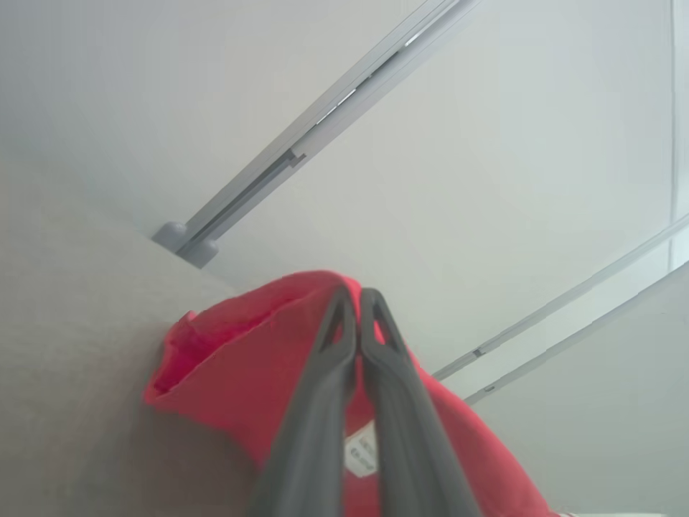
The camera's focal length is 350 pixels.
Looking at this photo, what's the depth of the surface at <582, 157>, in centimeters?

77.6 cm.

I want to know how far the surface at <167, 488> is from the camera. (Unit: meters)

0.215 m.

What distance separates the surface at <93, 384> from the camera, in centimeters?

22.0 cm.

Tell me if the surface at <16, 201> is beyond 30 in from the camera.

No.

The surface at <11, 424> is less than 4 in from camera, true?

No.

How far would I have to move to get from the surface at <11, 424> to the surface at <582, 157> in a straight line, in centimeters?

98.1 cm.

